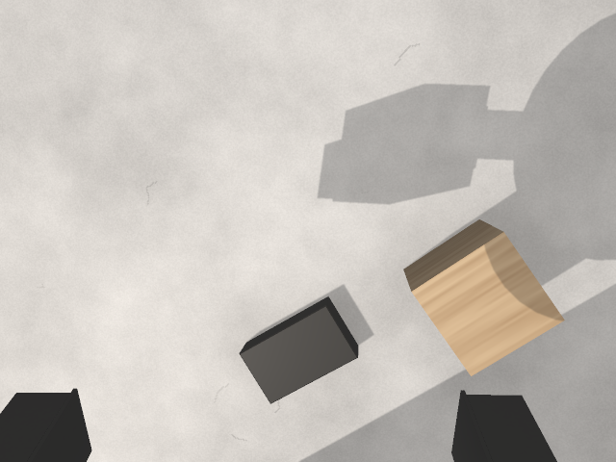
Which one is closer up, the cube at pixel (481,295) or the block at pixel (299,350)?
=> the cube
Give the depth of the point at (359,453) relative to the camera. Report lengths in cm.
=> About 23.3 centimetres from the camera.
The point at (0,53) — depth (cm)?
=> Close to 22.6 centimetres.
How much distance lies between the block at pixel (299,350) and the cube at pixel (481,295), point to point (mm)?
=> Estimated: 79 millimetres.
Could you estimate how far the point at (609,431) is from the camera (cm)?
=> 21.9 centimetres, roughly.
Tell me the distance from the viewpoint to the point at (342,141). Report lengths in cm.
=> It's 21.5 centimetres away.
